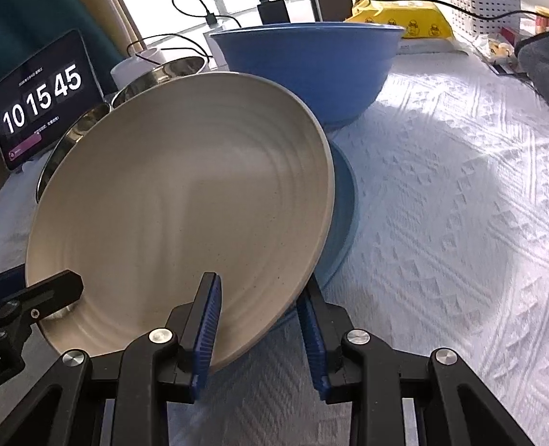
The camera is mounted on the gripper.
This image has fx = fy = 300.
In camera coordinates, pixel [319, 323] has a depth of 9 centimetres.
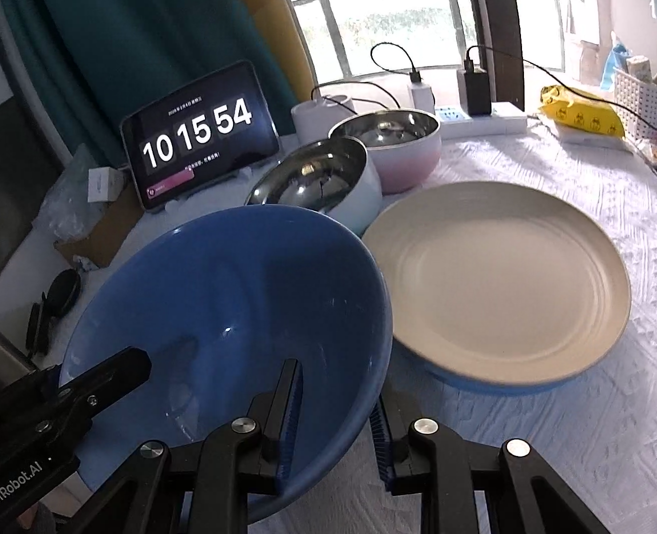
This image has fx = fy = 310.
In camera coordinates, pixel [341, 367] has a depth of 14 centimetres.
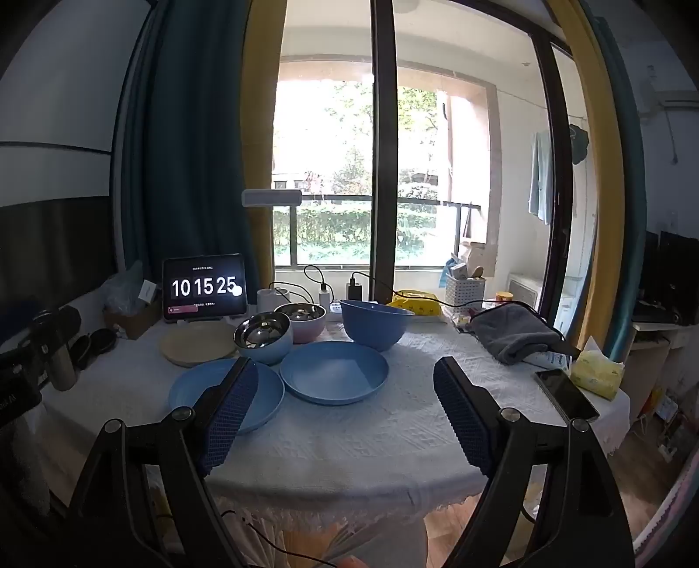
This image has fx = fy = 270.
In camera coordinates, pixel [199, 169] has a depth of 63 centimetres.
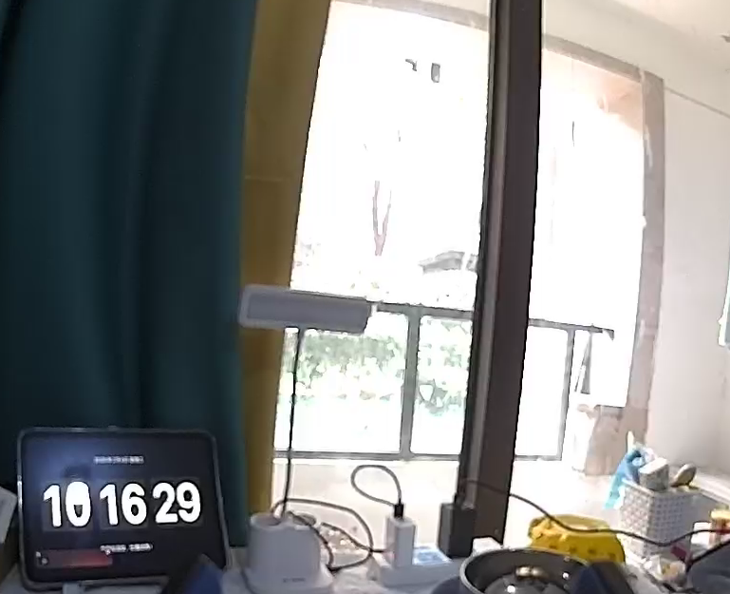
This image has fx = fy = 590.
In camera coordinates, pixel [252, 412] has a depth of 69 centimetres.
